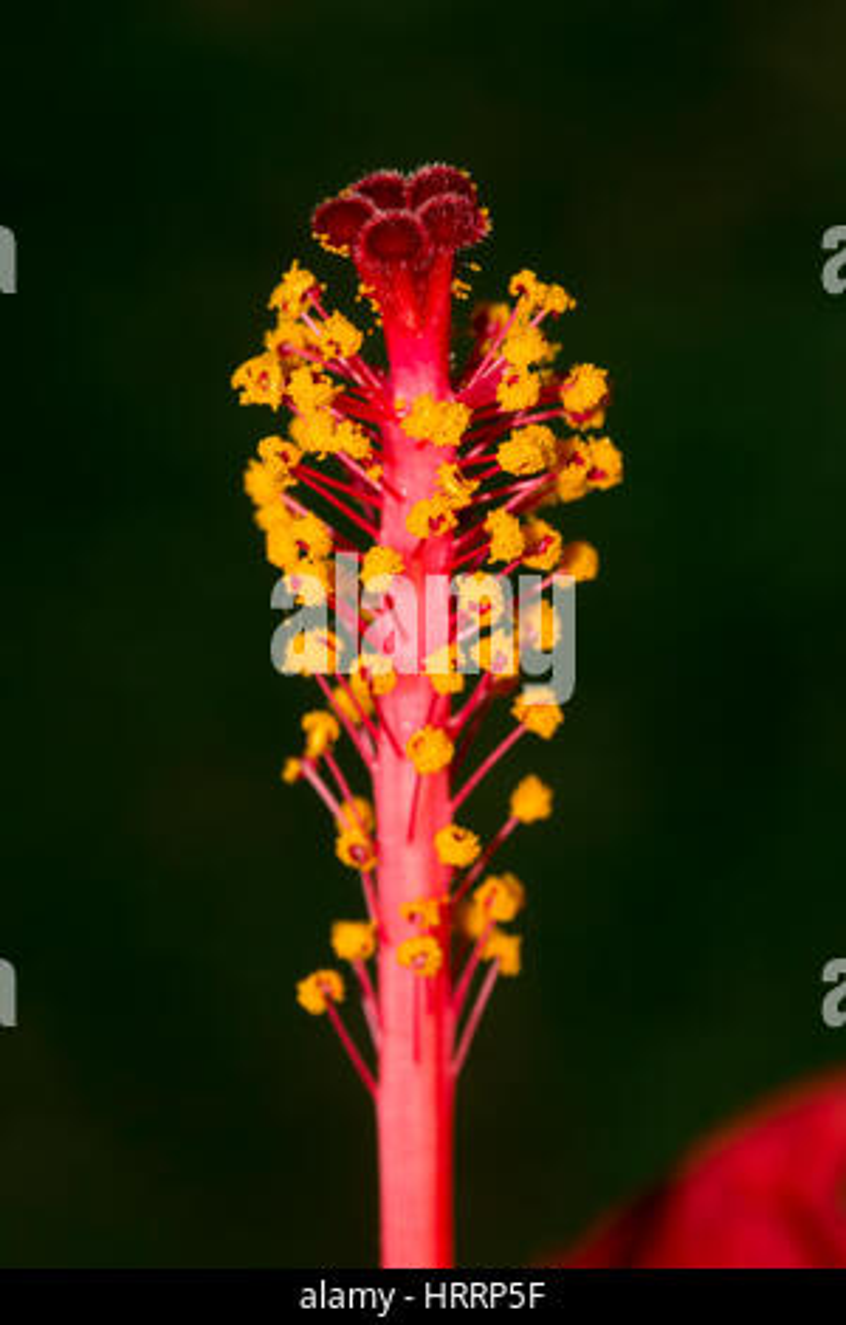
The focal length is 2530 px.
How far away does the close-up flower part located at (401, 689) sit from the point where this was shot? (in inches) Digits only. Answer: 4.8
